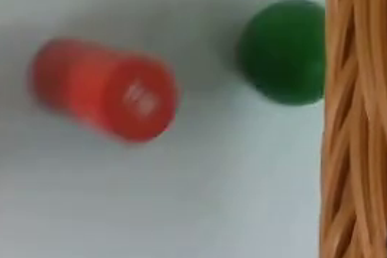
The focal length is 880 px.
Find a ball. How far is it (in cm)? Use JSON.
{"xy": [284, 49], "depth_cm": 35.6}
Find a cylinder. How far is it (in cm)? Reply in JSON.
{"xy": [102, 88], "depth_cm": 27.8}
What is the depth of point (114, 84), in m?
0.28
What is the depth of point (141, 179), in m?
0.36
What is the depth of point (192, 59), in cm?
37.4
